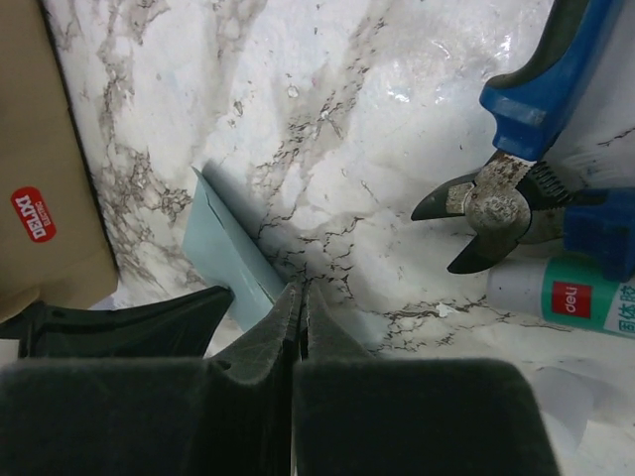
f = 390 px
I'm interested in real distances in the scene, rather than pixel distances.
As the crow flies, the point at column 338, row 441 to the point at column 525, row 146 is 3.3 inches.
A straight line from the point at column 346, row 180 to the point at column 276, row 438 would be 4.7 inches long.
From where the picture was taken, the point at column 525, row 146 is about 3.5 inches away.
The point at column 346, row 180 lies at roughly 6.5 inches from the camera.
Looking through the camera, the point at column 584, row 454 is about 5.7 inches away.
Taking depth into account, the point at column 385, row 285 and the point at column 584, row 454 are 3.9 inches apart.
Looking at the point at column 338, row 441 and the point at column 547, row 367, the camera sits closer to the point at column 338, row 441.
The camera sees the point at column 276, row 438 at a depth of 2.4 inches.
